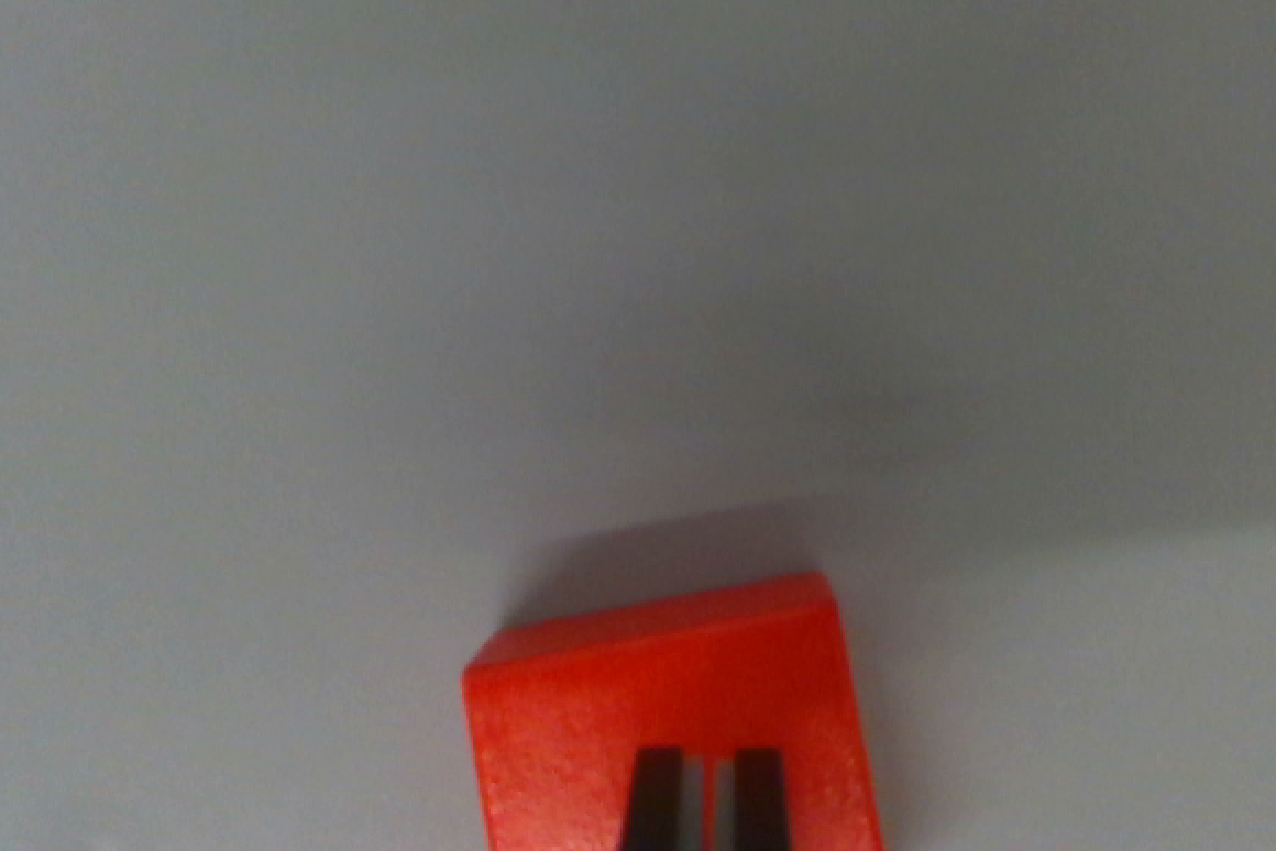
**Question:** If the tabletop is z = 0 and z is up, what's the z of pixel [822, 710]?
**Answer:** ~0.8 inches

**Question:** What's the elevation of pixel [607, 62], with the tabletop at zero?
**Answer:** ~0.0 inches

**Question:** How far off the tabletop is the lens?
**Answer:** ~6.8 inches

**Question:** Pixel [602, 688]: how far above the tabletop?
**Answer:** ~0.8 inches

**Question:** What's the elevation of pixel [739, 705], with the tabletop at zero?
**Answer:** ~0.8 inches

